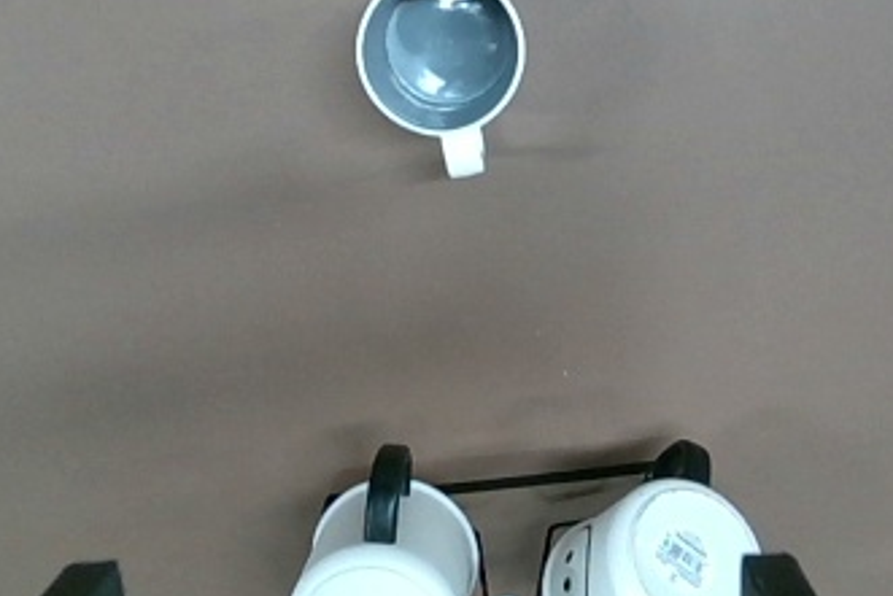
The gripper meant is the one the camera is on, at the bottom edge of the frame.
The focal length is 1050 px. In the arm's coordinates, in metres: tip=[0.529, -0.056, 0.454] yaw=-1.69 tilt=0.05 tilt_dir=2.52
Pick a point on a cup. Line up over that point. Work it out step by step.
Cup: pixel (392, 570)
Spot straight below the gripper: (497, 169)
Offset right in the image ≈ -0.049 m
Offset up in the image ≈ -0.169 m
Image right, in the arm's axes = (cos(yaw), sin(yaw)) = (cos(-1.69), sin(-1.69)) = (-0.119, -0.993)
Image up, in the arm's axes = (-sin(yaw), cos(yaw)) = (0.993, -0.119)
Move = offset right × image right + offset up × image up = -0.049 × (-0.119, -0.993) + (-0.169) × (0.993, -0.119) = (-0.162, 0.069) m
Goal = tip + move = (0.529, -0.056) + (-0.162, 0.069) = (0.367, 0.013) m
Length of the move = √((-0.162)² + 0.069²) = 0.176 m
Lined up before moving (within 0.02 m)? 0.176 ≥ 0.02, so no
